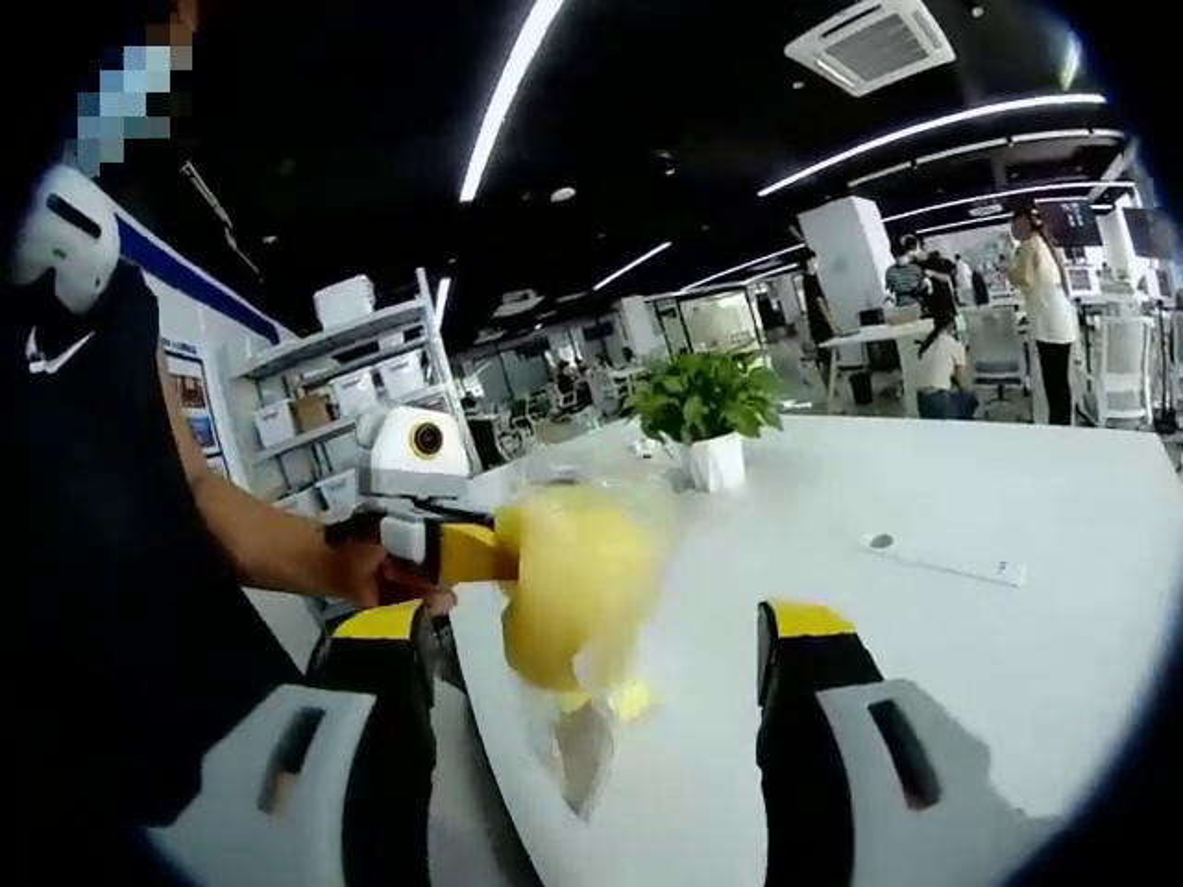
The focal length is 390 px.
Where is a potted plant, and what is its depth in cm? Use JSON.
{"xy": [695, 401], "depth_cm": 75.2}
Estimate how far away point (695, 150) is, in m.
2.724
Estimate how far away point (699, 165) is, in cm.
298.8
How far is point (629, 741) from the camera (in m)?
0.305
